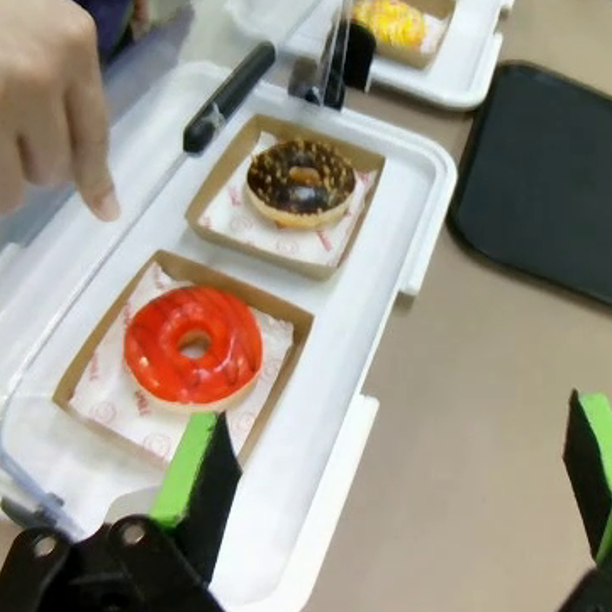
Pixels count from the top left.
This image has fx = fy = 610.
- Which way, right or left, is the wrong direction to pan the camera to centre the black tray at (573,195)?
A) left
B) right
- A)
- In a horizontally flipped copy of this image, which side of the chocolate donut at (302,183) would the red-glazed donut at (185,316) be on, right or left?
A) left
B) right
- B)
